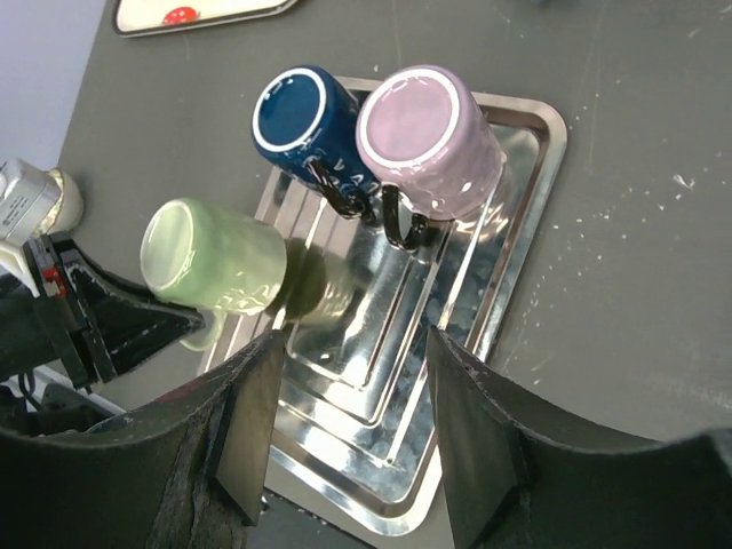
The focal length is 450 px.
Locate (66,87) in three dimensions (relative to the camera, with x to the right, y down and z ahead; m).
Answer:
(-0.466, -0.297, 0.690)

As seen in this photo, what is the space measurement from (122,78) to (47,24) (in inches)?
6.57

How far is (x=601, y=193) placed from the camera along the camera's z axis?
0.31 metres

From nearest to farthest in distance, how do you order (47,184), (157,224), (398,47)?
(47,184), (157,224), (398,47)

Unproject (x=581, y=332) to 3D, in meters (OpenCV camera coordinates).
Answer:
(0.148, 0.037, 0.305)

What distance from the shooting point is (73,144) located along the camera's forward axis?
2.148ft

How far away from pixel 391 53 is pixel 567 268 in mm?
257

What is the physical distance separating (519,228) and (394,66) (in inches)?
7.89

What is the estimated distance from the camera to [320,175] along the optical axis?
0.35m

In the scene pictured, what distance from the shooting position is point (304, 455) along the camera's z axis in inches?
15.17

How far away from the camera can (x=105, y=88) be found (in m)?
0.64

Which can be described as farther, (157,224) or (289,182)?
(289,182)

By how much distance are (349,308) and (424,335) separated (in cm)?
7.4

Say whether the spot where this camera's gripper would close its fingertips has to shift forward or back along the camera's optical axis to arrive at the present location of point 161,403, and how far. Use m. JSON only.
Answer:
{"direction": "back", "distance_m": 0.063}

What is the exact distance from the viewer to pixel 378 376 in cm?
36.9

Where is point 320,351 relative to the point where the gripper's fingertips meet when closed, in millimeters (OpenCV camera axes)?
(-36, 45, 249)

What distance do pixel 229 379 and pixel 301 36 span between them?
0.47m

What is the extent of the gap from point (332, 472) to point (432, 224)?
22.2 cm

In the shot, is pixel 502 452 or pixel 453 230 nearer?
pixel 502 452

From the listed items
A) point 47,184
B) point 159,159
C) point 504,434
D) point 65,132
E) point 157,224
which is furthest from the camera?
point 65,132

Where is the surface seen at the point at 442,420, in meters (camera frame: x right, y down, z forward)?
(0.021, 0.039, 0.122)

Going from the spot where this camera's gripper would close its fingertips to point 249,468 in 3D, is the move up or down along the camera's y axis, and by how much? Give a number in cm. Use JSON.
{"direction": "down", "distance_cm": 2.4}

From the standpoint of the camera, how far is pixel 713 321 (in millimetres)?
272

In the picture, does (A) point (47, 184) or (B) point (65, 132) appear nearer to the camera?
(A) point (47, 184)

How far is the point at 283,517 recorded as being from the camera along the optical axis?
1.267 feet

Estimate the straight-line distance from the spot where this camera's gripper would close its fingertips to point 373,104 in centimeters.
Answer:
21.4

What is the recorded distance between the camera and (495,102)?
0.35 metres
